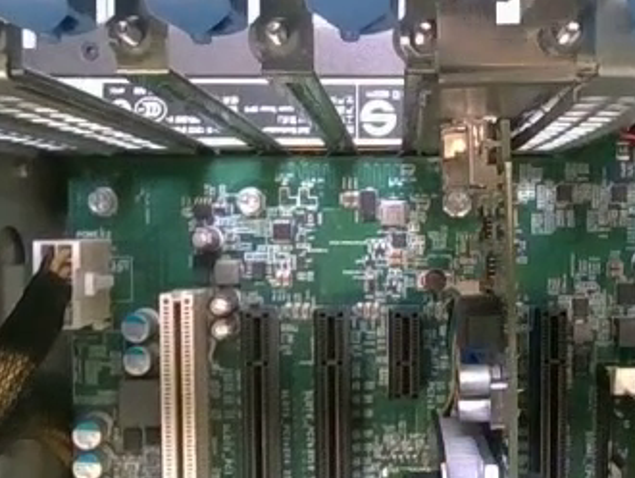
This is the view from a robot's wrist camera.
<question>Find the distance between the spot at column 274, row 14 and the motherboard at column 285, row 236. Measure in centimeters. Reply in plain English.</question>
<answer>Estimated: 11.6 cm.</answer>
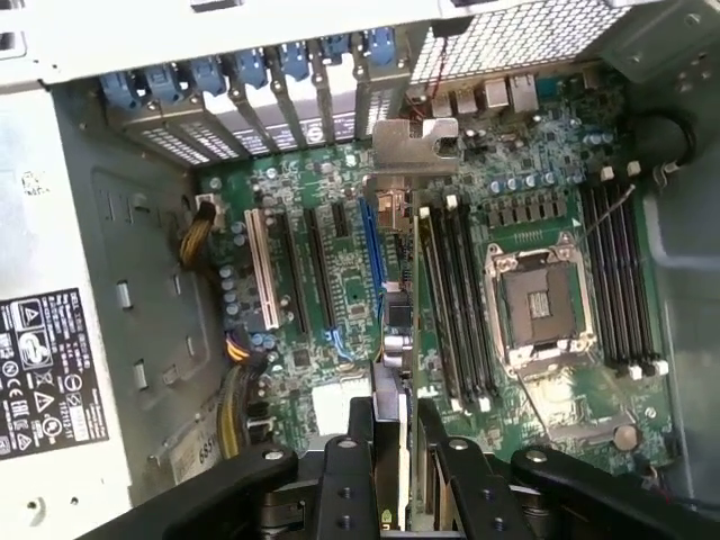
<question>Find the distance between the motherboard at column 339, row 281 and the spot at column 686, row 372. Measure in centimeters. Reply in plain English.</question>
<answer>Estimated: 26.1 cm.</answer>
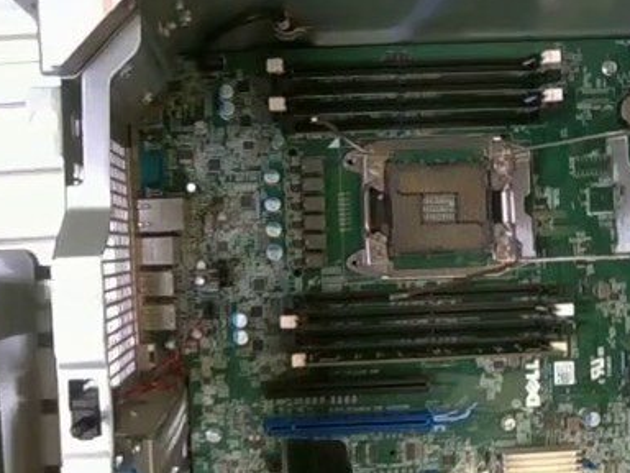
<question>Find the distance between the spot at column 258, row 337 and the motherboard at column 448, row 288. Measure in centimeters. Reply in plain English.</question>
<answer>Estimated: 10.8 cm.</answer>
